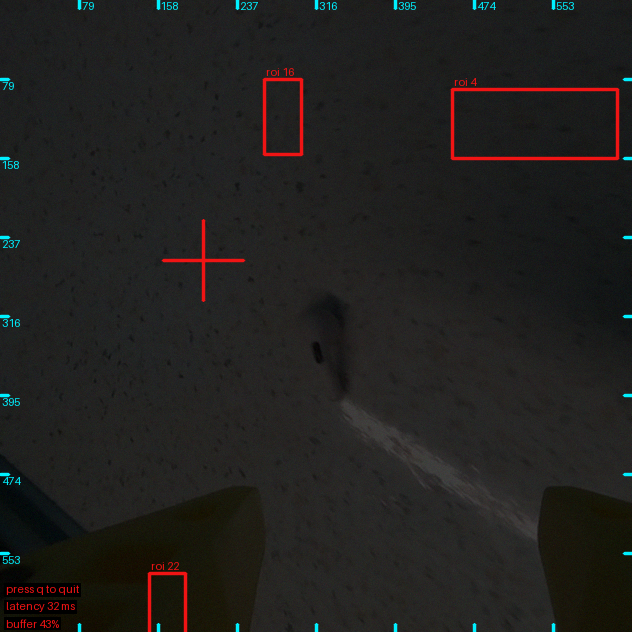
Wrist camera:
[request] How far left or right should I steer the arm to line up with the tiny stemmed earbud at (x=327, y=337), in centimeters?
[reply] Left by 2.4cm.
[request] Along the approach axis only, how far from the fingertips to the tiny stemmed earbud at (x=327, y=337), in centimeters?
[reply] Around 8.7cm.
